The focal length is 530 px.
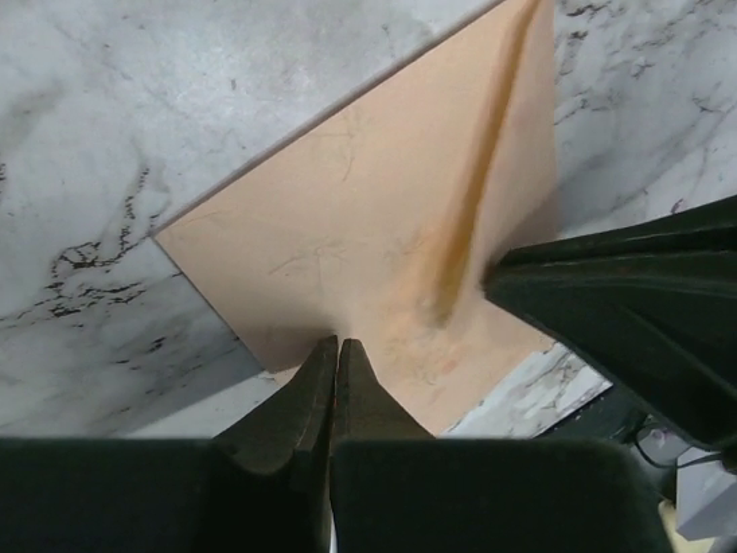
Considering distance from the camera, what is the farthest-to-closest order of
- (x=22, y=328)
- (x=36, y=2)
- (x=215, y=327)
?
(x=215, y=327) > (x=22, y=328) > (x=36, y=2)

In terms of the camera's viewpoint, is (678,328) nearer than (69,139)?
No

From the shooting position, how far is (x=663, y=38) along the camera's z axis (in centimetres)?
17.4

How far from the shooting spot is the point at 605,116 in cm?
17.8

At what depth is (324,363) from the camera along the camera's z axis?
119 millimetres

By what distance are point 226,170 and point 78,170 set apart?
0.03 metres

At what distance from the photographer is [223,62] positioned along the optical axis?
97 millimetres

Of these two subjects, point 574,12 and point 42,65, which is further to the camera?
point 574,12

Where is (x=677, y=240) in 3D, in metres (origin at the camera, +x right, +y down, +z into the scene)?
(0.084, -0.010, 0.142)

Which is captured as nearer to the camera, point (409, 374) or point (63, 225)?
point (63, 225)

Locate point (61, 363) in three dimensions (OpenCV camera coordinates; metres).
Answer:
(-0.065, 0.019, 0.110)

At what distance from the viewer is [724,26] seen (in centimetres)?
19.2

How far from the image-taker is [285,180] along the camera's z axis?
11.8 centimetres

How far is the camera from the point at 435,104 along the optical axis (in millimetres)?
131

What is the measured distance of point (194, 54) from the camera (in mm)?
94

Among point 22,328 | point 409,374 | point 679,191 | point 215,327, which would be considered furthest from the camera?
point 679,191

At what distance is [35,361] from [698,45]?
0.23 meters

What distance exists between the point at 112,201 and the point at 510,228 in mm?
122

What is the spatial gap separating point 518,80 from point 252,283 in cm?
9.0

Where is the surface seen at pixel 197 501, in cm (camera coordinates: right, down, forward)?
(-1.1, 1.5, 3.5)

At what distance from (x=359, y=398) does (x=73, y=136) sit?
0.07 metres

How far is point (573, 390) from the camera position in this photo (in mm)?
309

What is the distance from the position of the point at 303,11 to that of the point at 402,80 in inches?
1.18
